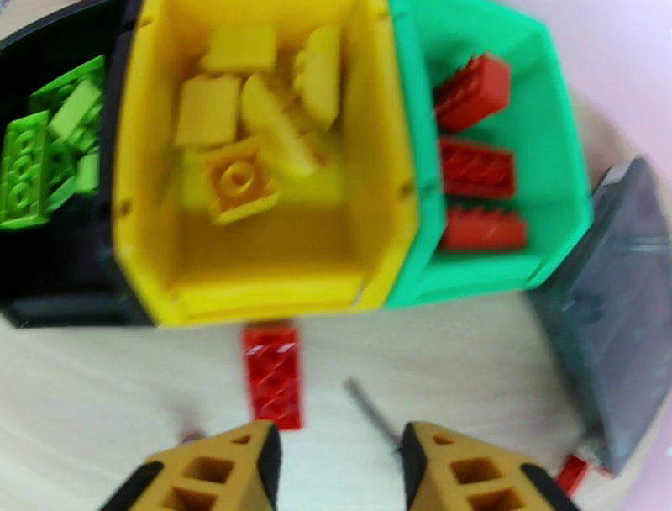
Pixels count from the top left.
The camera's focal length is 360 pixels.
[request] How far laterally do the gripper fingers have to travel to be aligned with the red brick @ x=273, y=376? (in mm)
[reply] 38mm to the left.
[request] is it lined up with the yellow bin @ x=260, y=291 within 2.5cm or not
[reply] No.
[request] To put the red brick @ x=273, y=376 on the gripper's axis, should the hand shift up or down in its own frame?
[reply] Down.
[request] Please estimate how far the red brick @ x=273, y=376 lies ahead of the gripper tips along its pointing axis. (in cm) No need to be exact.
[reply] 8cm.
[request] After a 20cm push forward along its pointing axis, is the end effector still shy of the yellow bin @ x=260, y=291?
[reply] No.
